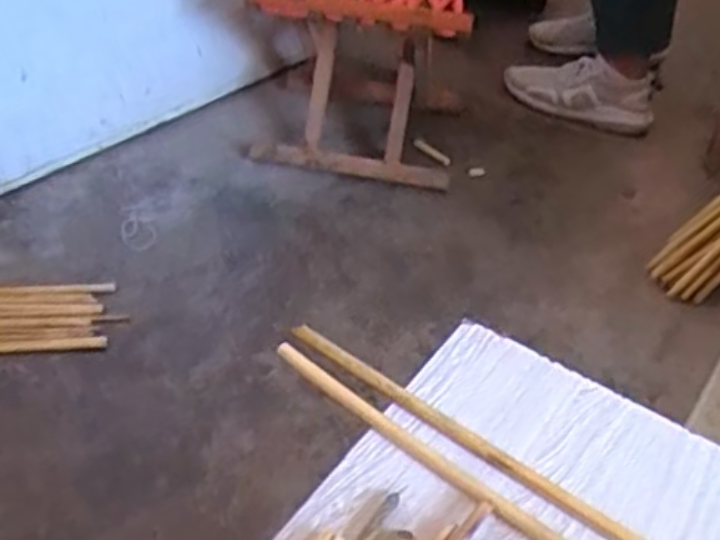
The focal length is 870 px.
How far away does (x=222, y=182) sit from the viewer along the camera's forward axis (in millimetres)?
1199

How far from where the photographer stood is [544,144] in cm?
129.1

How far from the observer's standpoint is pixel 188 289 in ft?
3.39

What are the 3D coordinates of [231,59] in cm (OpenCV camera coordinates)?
(-19.4, -31.8, 134.4)

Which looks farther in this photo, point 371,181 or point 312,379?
point 371,181

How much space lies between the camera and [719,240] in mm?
1005

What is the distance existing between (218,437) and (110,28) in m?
0.58

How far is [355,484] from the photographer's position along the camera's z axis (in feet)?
1.61

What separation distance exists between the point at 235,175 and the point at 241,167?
2.2 centimetres

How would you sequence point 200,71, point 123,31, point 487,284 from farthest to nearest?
point 200,71 > point 123,31 > point 487,284

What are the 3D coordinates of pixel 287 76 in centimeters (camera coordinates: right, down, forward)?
(-11.4, -30.7, 139.9)

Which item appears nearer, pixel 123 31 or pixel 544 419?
pixel 544 419

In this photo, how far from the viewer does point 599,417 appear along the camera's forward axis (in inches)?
20.96

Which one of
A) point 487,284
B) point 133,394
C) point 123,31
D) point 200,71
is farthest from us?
point 200,71

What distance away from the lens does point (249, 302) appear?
101.9 centimetres

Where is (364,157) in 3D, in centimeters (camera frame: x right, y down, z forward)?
(0.7, -15.5, 120.9)

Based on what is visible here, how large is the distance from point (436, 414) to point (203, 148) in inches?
32.49

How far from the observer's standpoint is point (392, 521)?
0.47 m

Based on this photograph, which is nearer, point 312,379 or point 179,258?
point 312,379

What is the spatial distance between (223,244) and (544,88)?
0.59m

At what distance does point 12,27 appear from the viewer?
107.0 cm

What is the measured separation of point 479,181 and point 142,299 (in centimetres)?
48.2

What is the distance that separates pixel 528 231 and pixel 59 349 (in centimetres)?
58.7
